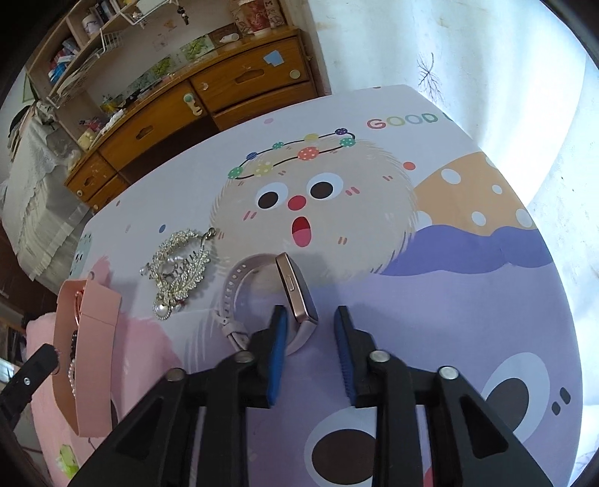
### Can you tell me whether the pink watch at pixel <296, 289> or the spot at <194, 231> is closer to the camera? Answer in JSON.
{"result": "pink watch at pixel <296, 289>"}

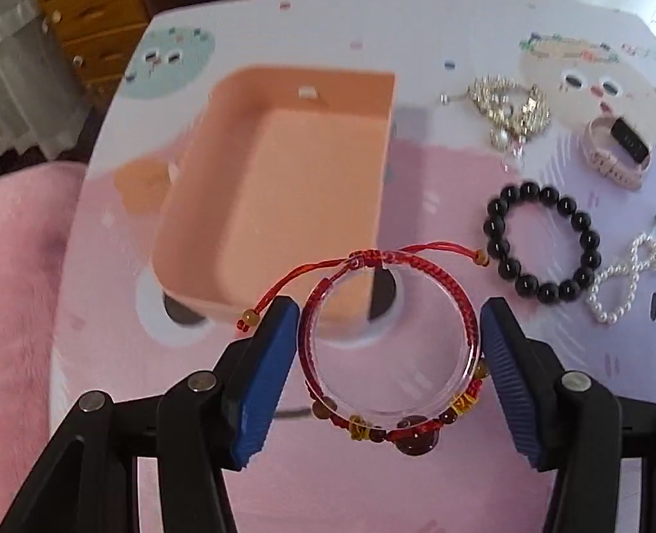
### Can you tell me whether the spot at <299, 400> or the spot at <363, 183> is closer to the camera? Answer in JSON.
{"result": "spot at <299, 400>"}

